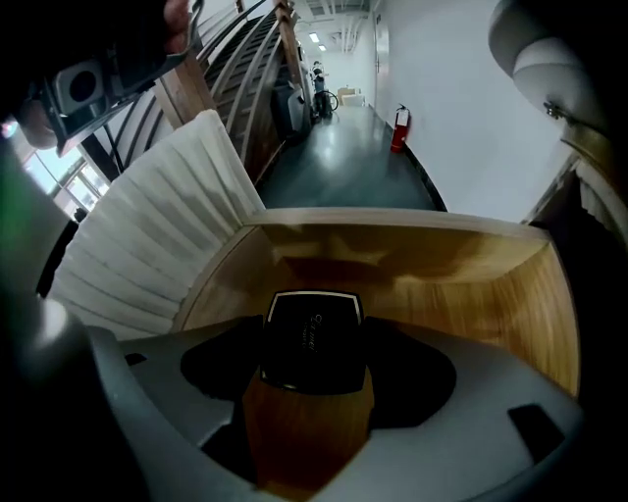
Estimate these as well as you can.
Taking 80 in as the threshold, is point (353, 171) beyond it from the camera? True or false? false
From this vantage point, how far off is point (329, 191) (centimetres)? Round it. approximately 108 cm
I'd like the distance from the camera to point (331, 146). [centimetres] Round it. approximately 150 cm
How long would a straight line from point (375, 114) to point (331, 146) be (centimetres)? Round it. approximately 191 cm
